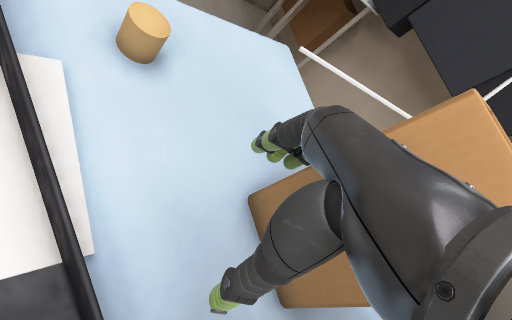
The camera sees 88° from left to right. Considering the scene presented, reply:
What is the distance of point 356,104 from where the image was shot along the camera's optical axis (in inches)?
78.09

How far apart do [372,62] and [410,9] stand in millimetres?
520

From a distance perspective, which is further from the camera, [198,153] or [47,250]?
[198,153]

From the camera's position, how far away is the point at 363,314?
1.600 feet

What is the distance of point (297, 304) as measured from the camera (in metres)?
0.35

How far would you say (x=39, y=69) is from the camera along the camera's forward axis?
0.28 meters

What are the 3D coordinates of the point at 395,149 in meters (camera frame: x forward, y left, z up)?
(0.097, -0.051, 0.004)

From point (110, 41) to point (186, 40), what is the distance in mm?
138

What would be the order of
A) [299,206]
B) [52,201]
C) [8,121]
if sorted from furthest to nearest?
[8,121] → [52,201] → [299,206]

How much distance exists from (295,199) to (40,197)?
251 millimetres

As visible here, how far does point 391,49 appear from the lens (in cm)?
179.4

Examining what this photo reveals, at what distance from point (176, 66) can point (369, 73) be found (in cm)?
181.9

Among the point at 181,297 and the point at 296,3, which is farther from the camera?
the point at 296,3

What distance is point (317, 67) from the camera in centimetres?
219.3

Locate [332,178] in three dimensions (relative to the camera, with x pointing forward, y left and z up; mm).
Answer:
(102, -30, -7)

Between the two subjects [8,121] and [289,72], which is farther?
[289,72]

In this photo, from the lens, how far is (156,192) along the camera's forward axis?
1.052ft

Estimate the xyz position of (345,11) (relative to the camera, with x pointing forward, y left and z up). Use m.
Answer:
(1.703, -0.577, 0.957)

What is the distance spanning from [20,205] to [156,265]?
0.14 m

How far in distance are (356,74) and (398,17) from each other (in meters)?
0.57

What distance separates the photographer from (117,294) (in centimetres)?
25.5

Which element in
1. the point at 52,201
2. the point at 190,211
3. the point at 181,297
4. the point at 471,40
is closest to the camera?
the point at 52,201

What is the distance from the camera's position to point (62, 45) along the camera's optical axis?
1.037ft
